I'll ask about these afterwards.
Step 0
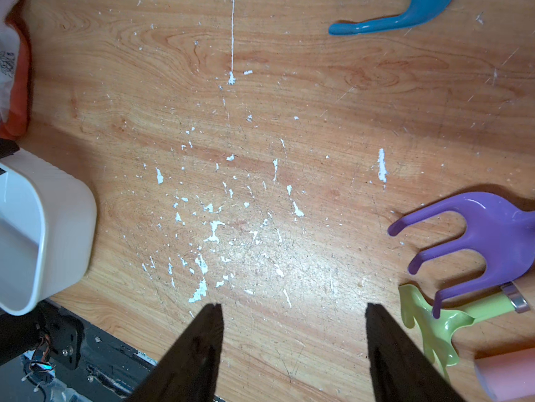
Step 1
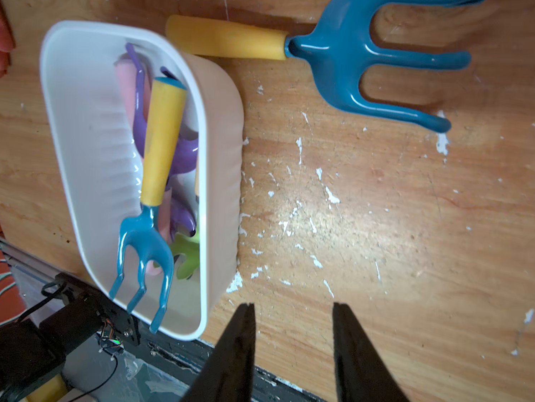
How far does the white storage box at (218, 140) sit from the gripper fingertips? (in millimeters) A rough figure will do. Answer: 124 millimetres
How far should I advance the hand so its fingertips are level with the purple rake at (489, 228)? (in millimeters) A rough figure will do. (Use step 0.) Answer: 92 millimetres
